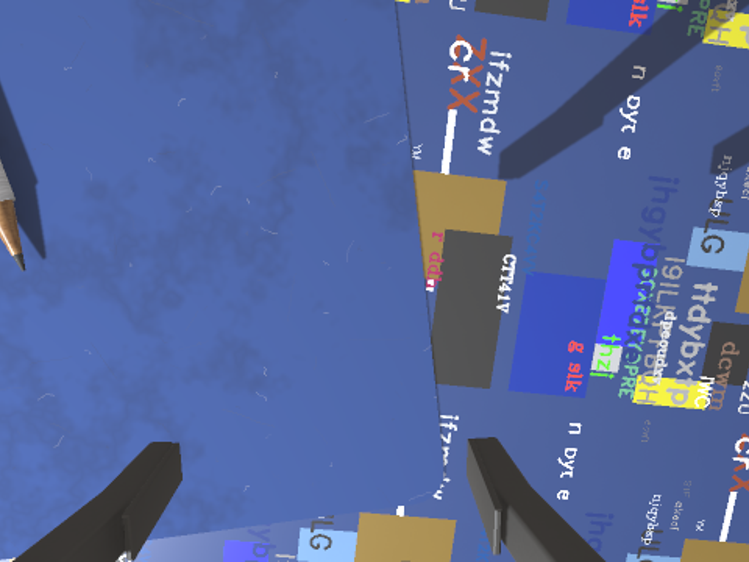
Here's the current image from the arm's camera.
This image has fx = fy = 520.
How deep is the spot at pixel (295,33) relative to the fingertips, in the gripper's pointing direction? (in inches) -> 4.2 inches
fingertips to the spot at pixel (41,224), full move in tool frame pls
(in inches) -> 4.7 inches left; 1.8 inches up; 4.0 inches forward
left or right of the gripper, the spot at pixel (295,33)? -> left
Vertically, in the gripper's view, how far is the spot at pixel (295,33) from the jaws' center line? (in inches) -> 4.7 inches up
